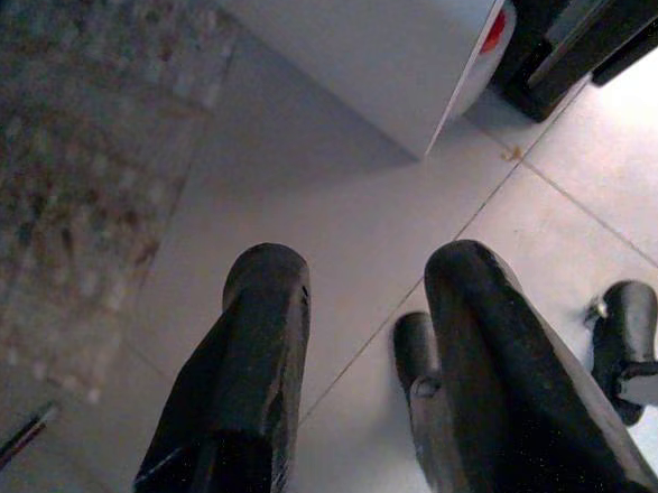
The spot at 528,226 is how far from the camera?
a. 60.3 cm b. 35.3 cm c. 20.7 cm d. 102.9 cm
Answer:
a
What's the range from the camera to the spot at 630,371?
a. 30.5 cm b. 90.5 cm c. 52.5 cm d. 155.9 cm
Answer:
c
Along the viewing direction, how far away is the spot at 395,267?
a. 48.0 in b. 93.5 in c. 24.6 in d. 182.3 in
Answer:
c
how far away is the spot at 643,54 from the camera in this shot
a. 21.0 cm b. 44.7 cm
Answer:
b
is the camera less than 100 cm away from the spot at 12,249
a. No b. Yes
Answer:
b
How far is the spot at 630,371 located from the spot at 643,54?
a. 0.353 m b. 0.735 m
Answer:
a
